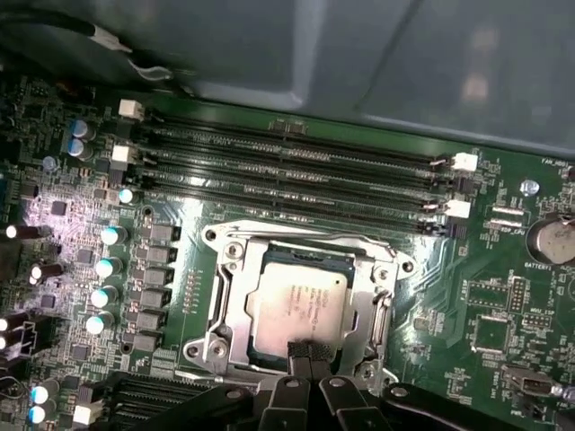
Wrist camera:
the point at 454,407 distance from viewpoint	10 centimeters.
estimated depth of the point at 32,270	16 centimeters.
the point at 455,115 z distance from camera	14 centimeters.
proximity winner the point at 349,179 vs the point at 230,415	The point at 230,415.
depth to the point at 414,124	16 centimeters.
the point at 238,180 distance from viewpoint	17 centimeters.
